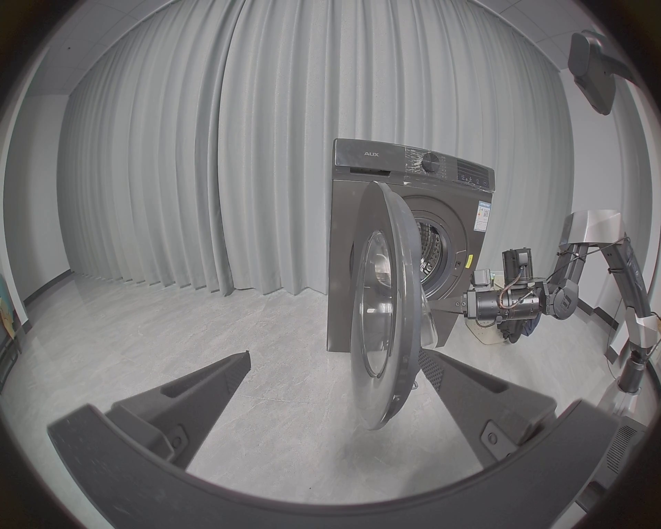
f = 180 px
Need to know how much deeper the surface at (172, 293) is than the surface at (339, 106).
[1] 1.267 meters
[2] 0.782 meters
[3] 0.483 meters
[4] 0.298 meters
4
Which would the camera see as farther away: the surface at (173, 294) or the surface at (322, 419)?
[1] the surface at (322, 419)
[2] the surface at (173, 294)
2
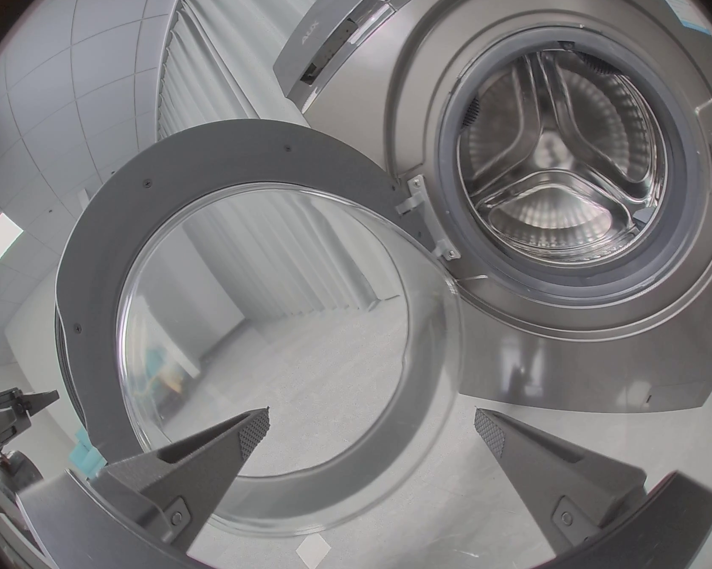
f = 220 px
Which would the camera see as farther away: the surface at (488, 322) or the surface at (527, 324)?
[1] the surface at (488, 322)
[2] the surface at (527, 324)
1
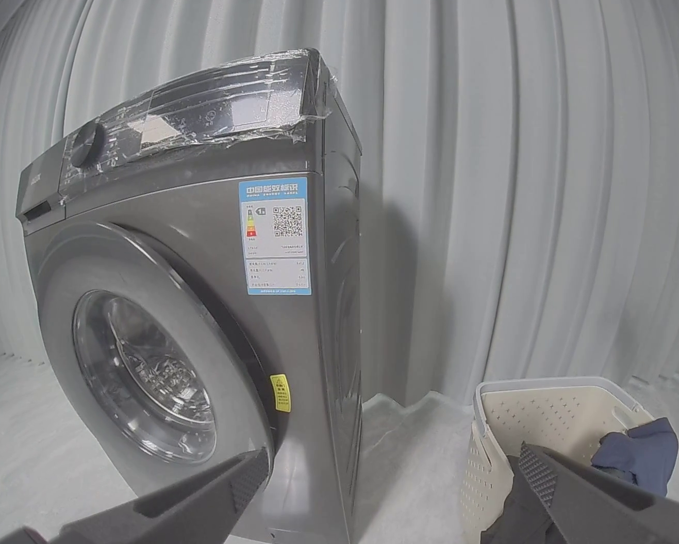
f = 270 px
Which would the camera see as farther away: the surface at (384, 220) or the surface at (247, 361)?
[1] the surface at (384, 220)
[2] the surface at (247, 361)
1
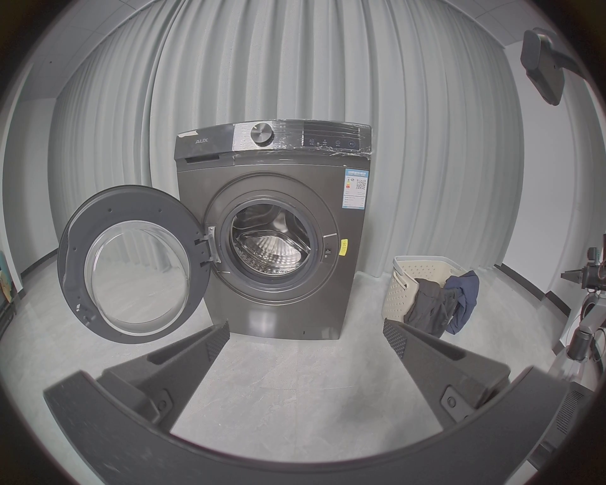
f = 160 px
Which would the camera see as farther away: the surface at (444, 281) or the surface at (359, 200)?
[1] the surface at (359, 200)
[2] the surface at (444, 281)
2
